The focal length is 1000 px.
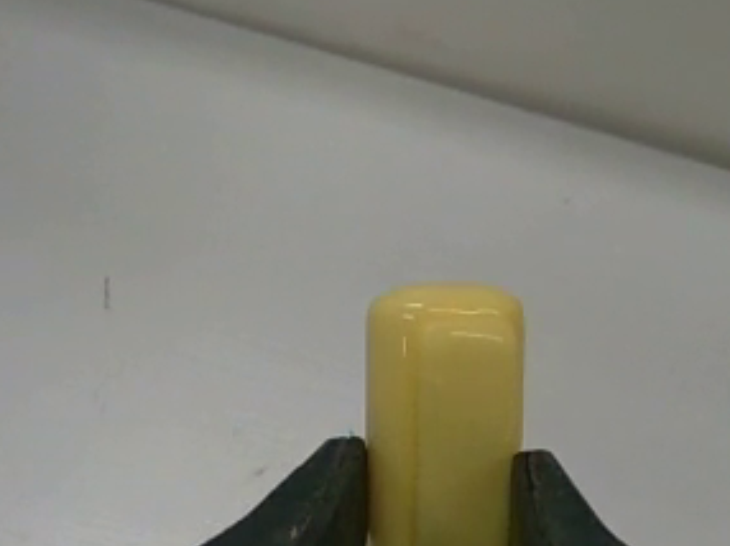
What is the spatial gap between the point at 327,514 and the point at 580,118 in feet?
1.512

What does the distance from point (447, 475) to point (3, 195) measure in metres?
0.381

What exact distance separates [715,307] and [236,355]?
224mm

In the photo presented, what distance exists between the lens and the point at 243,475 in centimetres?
39.1

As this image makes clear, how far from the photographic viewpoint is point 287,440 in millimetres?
402

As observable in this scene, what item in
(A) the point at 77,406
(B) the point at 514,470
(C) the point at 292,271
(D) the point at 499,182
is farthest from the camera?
(D) the point at 499,182

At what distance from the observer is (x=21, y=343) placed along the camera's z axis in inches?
16.68

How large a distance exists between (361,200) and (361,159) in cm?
2.8

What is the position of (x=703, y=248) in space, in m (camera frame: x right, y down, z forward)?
(0.169, -0.012, 0.486)

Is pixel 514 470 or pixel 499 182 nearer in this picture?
pixel 514 470

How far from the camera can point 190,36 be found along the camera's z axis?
21.91 inches

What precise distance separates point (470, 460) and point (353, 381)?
281 mm

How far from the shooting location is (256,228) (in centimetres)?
47.3

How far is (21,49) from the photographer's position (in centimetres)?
53.9

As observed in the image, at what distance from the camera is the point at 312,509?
4.47 inches

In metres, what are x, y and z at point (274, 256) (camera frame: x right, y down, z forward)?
(-0.040, -0.007, 0.463)

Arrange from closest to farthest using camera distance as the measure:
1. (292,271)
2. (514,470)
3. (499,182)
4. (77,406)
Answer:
(514,470) < (77,406) < (292,271) < (499,182)

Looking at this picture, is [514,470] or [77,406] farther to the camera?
[77,406]

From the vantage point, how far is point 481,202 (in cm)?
49.5

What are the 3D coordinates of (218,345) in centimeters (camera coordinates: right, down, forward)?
(-6.1, 3.1, 43.0)

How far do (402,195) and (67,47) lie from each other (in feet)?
0.637

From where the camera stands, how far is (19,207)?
18.54 inches

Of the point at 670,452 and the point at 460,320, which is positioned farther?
the point at 670,452
